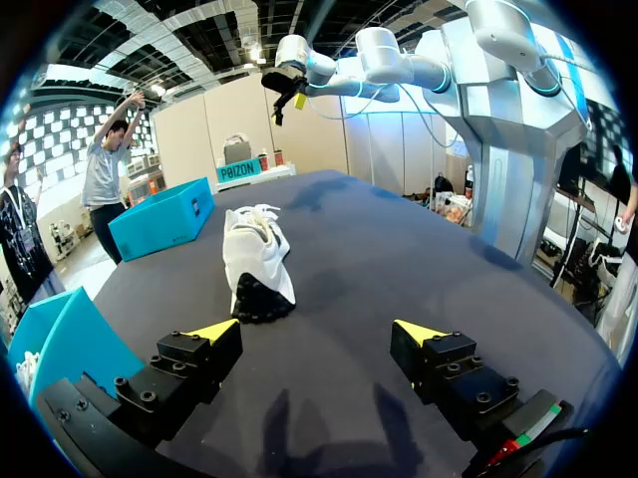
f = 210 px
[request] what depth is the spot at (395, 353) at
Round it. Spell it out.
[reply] Nine centimetres
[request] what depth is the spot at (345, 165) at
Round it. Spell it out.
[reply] Two hundred thirty-three centimetres
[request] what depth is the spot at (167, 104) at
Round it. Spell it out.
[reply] Three hundred thirty-five centimetres
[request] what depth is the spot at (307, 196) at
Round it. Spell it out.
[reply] Seventy-four centimetres
